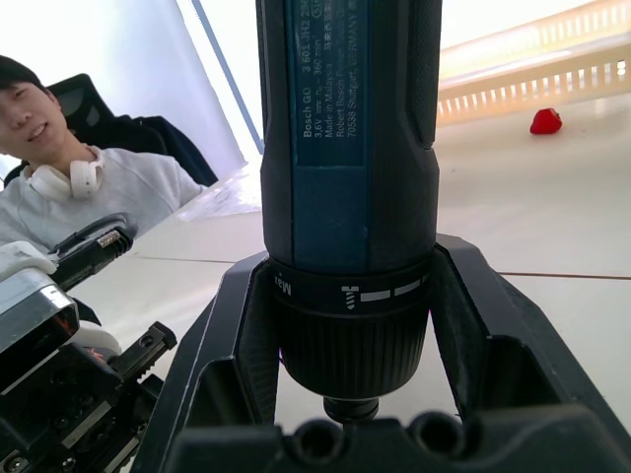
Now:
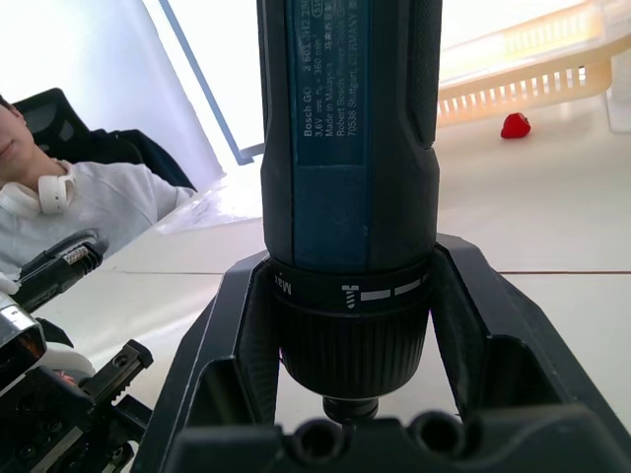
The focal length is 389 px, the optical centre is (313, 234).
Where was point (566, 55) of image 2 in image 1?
[604, 48]
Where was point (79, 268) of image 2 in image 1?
[111, 251]
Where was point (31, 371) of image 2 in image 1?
[64, 347]
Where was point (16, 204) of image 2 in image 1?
[48, 187]
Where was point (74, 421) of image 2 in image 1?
[103, 396]
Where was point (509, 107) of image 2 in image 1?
[540, 102]
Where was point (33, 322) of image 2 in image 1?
[69, 301]
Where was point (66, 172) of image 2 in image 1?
[96, 158]
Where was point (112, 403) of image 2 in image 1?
[138, 381]
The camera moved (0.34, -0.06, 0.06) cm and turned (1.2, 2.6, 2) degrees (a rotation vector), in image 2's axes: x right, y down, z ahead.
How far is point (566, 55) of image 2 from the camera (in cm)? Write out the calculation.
Same point in image 1: (604, 48)
Lens distortion: too large to triangulate
Estimated depth ≈ 34.3 cm
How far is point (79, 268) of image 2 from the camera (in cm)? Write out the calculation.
Same point in image 1: (111, 251)
Lens distortion: small
Corrected for the turn = (111, 251) rotated by (-1.2, -2.6, -2) degrees = (89, 267)
Disparity in x = 89 - 79 = 10 px
Pixels from centre = 89 - 313 = -224 px
Depth = (focal length · move right - pixels from centre · move ahead) / disparity = (389 · 0.34 - (-224) · 0.06) / 10 = (132.26 - (-13.44)) / 10 = 145.7 / 10 = 14.6 cm
